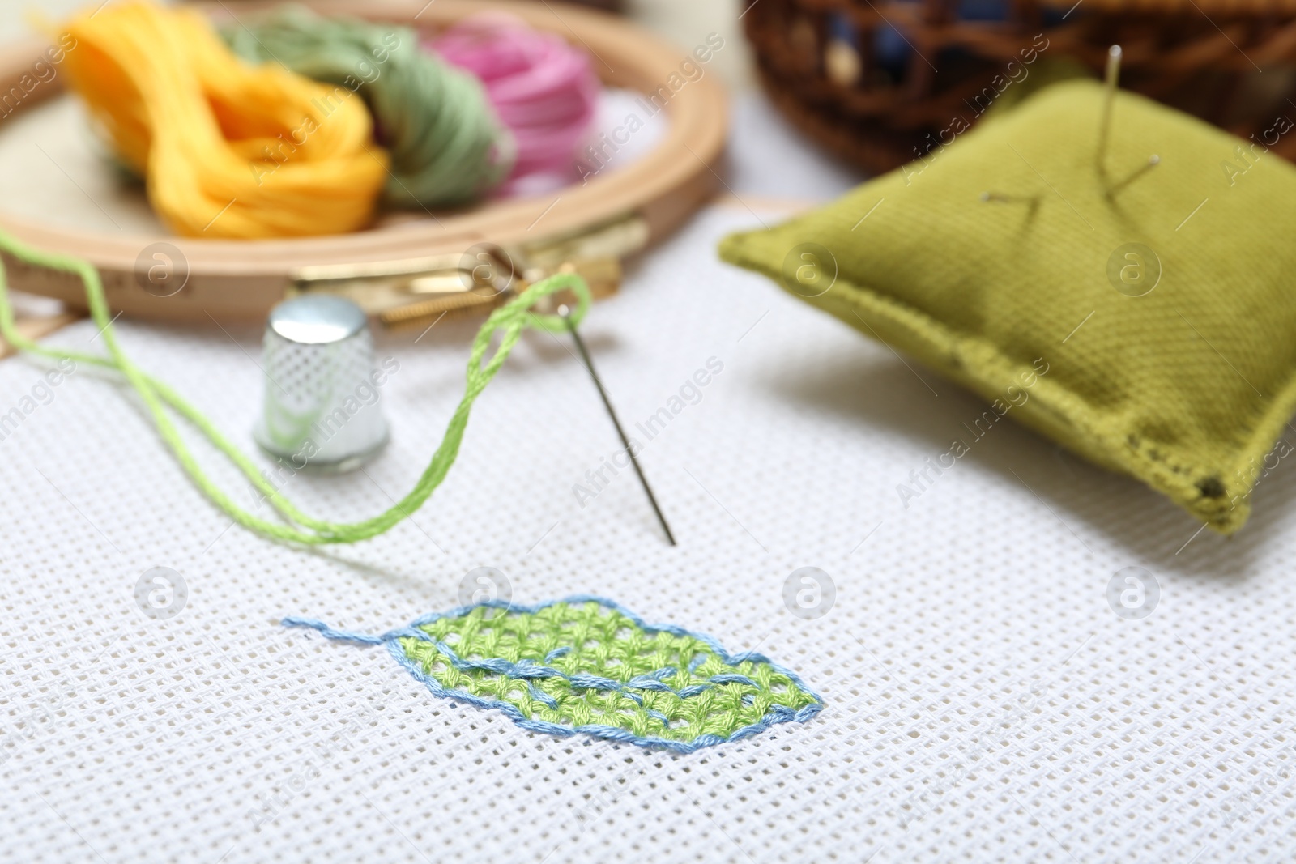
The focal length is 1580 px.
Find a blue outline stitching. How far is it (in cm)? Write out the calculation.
Pixel: (556, 727)
Edges: (280, 622), (816, 712)
Apparent span = √((816 − 280)² + (712 − 622)²) = 544 px
Physical span ≈ 6.4 cm
Depth = focal length × physical span ÷ apparent span = 1580 × 6.4 ÷ 544 = 18.6 cm
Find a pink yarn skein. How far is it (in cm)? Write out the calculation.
Pixel: (528, 87)
Edges: (471, 19), (578, 146)
Apparent span = √((578 − 471)² + (146 − 19)²) = 166 px
Physical span ≈ 2.9 cm
Depth = focal length × physical span ÷ apparent span = 1580 × 2.9 ÷ 166 = 27.6 cm
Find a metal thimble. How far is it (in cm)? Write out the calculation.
Pixel: (321, 385)
Edges: (313, 294), (327, 469)
Apparent span = √((327 − 313)² + (469 − 294)²) = 176 px
Physical span ≈ 2.3 cm
Depth = focal length × physical span ÷ apparent span = 1580 × 2.3 ÷ 176 = 20.6 cm
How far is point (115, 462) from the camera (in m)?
0.21
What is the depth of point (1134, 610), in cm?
20.1
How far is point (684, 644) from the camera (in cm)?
19.5
